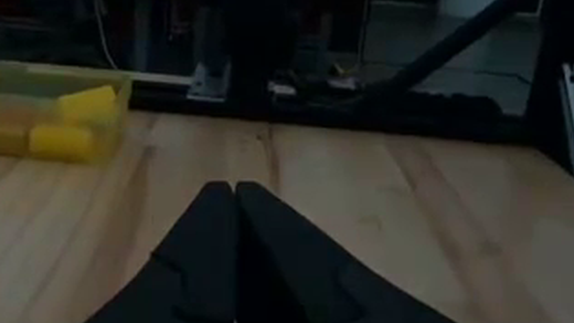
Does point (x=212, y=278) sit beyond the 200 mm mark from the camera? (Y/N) N.
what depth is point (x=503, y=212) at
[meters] 0.599 m.
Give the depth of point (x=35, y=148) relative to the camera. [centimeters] 56.5 cm.
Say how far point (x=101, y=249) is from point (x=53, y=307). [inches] 3.0 in.
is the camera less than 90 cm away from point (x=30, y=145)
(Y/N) Y.
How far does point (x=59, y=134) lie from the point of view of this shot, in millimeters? 562 mm.
